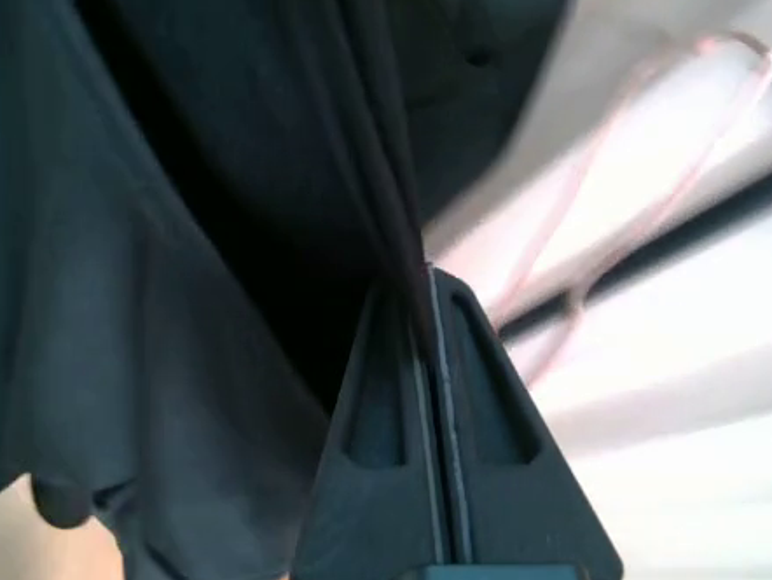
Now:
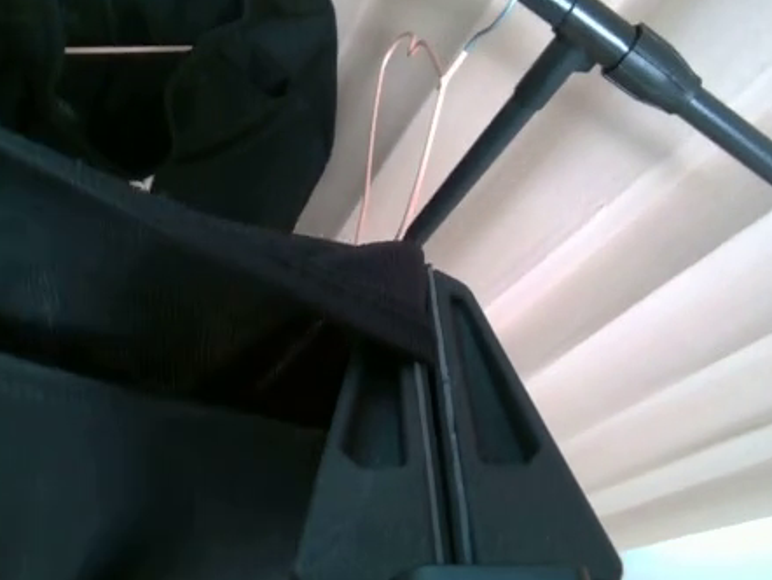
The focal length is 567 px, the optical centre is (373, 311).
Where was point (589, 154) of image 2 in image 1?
out of view
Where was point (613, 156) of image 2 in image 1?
out of view
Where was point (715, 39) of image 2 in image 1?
out of view
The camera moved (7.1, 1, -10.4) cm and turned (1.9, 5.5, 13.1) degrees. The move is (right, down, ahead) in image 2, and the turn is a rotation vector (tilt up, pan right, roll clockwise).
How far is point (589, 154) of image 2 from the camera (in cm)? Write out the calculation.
Match in image 1: out of view, so can't triangulate
Estimated depth ≈ 65.1 cm
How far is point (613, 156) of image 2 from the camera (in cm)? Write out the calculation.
Match in image 1: out of view, so can't triangulate
Estimated depth ≈ 64.3 cm
